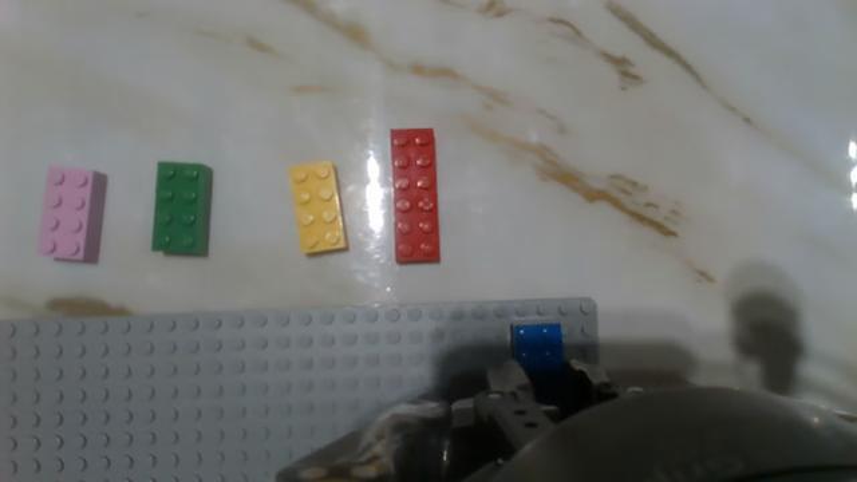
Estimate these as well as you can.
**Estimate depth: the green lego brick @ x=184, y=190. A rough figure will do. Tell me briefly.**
It's 215 mm away.

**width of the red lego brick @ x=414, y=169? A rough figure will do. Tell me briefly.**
Around 15 mm across.

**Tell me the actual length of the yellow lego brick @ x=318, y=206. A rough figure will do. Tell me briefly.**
32 mm or so.

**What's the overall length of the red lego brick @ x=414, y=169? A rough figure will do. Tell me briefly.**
About 49 mm.

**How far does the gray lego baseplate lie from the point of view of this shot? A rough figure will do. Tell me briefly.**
About 219 mm.

